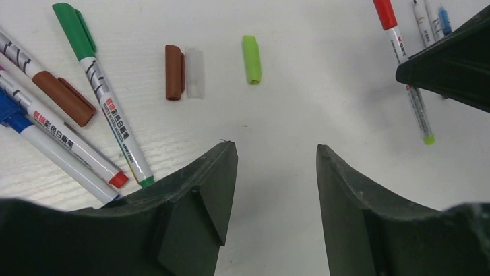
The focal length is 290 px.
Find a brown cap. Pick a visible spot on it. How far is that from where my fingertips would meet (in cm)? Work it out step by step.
Where the fingertips would meet: at (275, 149), depth: about 14.9 cm
Brown cap: at (58, 90), depth: about 18.4 cm
Ahead = object depth - fingertip depth = 18.4 - 14.9 = 3.5 cm
Right of the fingertips: about -13.9 cm
Down from the fingertips: about -3.4 cm
Straight-line distance = sqrt(ahead^2 + right^2 + down^2) = sqrt(3.5^2 + (-13.9)^2 + (-3.4)^2) = 14.7 cm
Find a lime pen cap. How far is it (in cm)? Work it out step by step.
Position in the image: (71, 19)
Edges: (62, 3), (89, 56)
Apparent size = sqrt((89 - 62)^2 + (56 - 3)^2) = 59 px
Physical size: about 4.0 cm
Depth = focal length * physical size / apparent size = 290 * 4.0 / 59 = 19.7 cm
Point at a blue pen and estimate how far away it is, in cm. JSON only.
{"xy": [9, 114], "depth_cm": 17.0}
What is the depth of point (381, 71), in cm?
32.3
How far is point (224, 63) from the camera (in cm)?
24.7
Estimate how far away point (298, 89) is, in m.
0.27
